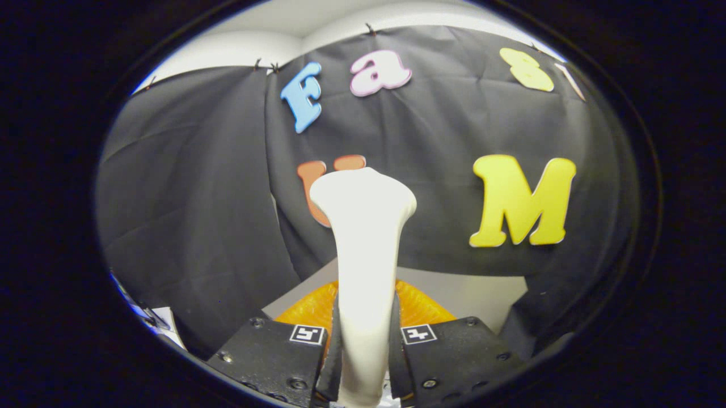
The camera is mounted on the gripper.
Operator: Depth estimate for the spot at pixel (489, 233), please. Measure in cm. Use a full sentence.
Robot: The z-distance from the camera to the spot at pixel (489, 233) is 47.2 cm.
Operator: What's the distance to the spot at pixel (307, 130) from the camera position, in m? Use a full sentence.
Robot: The z-distance from the camera to the spot at pixel (307, 130) is 0.620 m.
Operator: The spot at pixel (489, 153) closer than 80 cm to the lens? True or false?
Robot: true
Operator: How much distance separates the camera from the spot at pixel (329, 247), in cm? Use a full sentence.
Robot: Looking through the camera, the spot at pixel (329, 247) is about 74.7 cm away.
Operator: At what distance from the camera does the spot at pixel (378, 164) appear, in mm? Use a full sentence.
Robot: The distance from the camera to the spot at pixel (378, 164) is 561 mm.
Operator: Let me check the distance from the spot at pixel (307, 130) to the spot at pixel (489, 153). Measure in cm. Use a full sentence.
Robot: The estimated distance from the spot at pixel (489, 153) to the spot at pixel (307, 130) is 63.9 cm.
